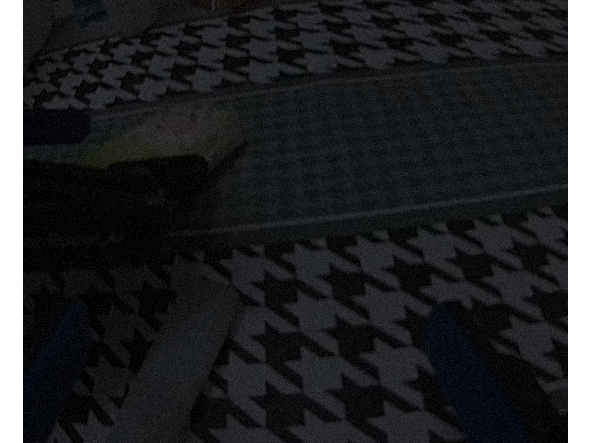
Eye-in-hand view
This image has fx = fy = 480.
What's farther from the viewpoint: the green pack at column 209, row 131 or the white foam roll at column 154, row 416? The green pack.
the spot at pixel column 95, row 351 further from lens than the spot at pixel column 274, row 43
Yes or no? No.
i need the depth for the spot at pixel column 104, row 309 ~17.8 cm.
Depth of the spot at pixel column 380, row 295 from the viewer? ~17.0 cm.
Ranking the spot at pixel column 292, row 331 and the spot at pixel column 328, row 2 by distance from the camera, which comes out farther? The spot at pixel column 328, row 2.
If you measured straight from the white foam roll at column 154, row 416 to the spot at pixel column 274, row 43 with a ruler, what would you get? ~25.8 cm.
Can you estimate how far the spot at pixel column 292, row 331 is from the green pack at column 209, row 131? ~10.6 cm.
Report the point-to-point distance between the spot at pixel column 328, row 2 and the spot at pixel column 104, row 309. ~29.0 cm.
